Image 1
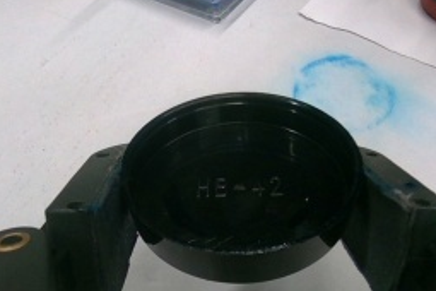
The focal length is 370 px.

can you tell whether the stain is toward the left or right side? right
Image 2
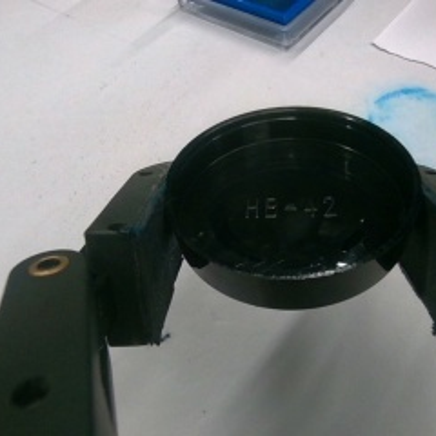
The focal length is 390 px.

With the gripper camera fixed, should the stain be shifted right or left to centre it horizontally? left
